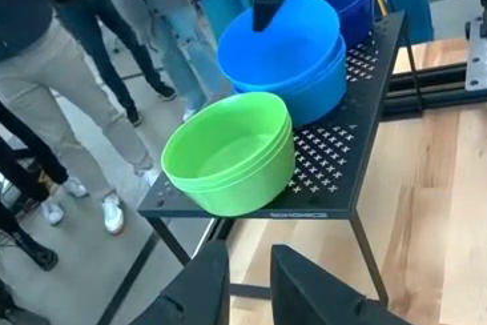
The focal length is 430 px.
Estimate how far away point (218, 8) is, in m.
1.81
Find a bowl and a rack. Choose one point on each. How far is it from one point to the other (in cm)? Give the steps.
Bowl: at (280, 40), depth ≈ 45.7 cm
Rack: at (343, 143), depth ≈ 38.6 cm
Gap in the image plane ≈ 12.5 cm
Depth gap = 45.7 - 38.6 = 7.1 cm
Total distance = √(gap in the image plane² + depth gap²) = √(12.5² + 7.1²) = 14.4 cm
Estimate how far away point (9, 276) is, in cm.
243.3
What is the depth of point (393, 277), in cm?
43.9
